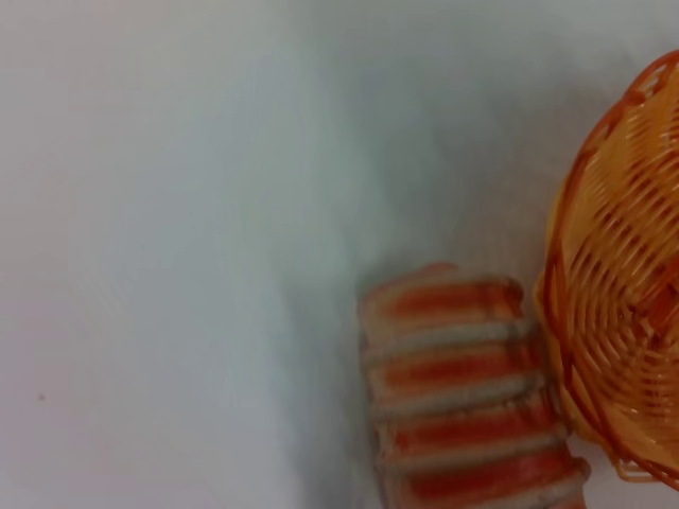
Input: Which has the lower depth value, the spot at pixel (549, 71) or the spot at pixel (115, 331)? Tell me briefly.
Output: The spot at pixel (115, 331), I think.
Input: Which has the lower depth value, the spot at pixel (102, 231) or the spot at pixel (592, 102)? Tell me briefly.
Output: The spot at pixel (102, 231), I think.
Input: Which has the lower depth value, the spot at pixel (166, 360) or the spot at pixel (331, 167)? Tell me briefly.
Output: The spot at pixel (166, 360), I think.
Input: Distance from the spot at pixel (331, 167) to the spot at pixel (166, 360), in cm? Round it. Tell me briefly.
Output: 10 cm
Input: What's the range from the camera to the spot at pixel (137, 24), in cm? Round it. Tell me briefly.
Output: 25 cm or so.
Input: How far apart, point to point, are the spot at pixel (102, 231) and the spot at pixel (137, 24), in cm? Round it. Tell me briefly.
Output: Looks like 8 cm.
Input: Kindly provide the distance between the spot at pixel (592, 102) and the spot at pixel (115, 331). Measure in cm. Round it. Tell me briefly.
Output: Roughly 23 cm.
